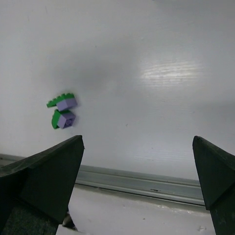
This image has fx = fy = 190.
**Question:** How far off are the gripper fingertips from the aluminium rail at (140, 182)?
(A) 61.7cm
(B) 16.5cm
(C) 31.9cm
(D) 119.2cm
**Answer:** C

